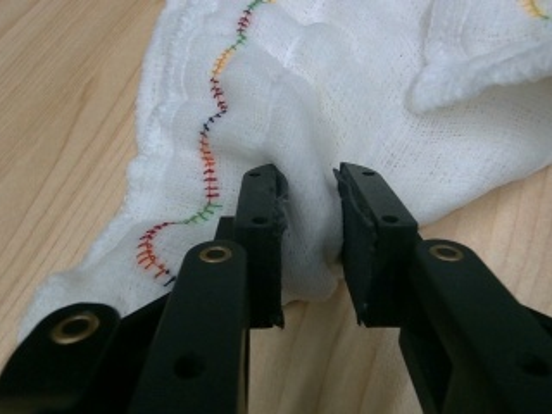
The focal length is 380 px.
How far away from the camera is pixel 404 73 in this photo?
0.412 feet

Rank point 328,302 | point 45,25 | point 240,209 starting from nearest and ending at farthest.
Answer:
point 240,209 < point 328,302 < point 45,25

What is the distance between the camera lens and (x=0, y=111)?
5.90 inches

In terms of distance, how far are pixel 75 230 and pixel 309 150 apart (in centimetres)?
8.4

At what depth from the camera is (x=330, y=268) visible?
98 millimetres

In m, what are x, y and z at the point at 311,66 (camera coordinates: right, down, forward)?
(0.012, -0.047, 0.126)

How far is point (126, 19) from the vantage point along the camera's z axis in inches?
6.32

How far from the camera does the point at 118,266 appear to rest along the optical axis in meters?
0.10

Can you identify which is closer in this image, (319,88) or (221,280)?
(221,280)

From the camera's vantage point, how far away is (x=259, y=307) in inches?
3.16

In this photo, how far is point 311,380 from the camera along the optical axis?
103mm

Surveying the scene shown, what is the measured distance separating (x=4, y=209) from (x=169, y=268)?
0.267 feet

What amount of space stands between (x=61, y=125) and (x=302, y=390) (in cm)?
12.8

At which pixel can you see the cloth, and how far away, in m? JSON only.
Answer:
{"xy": [366, 95], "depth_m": 0.120}

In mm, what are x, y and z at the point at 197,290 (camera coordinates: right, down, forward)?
(-13, 14, 64)

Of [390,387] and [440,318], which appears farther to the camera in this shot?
[390,387]

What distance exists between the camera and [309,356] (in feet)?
0.35

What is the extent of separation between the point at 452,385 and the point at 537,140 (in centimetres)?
9.3
